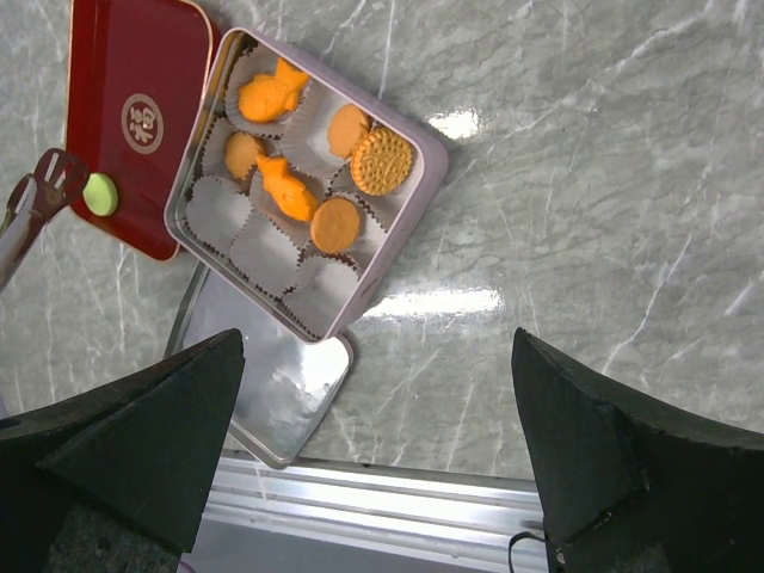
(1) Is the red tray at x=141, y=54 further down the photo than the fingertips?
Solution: no
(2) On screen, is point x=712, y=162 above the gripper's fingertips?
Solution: yes
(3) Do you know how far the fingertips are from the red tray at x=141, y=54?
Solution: around 434 millimetres
